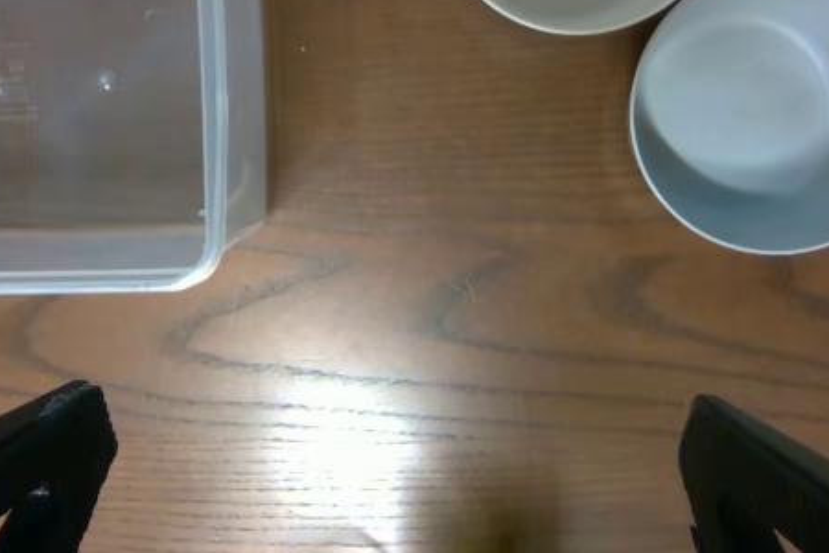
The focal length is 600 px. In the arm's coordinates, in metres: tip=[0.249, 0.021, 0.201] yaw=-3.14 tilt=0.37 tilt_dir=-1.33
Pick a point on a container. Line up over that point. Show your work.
Container: at (34, 70)
Where the gripper would land: (427, 255)
Error right in the picture ≈ -0.210 m
Error up in the picture ≈ 0.095 m
Picture right, in the arm's axes = (cos(yaw), sin(yaw)) = (cos(-3.14), sin(-3.14)) = (-1.000, -0.002)
Picture up, in the arm's axes = (-sin(yaw), cos(yaw)) = (0.002, -1.000)
Move = error right × picture right + error up × picture up = -0.210 × (-1.000, -0.002) + 0.095 × (0.002, -1.000) = (0.210, -0.095) m
New position = tip + move = (0.249, 0.021) + (0.210, -0.095) = (0.459, -0.074) m
Length of the move = √(0.210² + (-0.095)²) = 0.230 m
Lined up to begin with (within 0.02 m)? 0.230 ≥ 0.02, so no
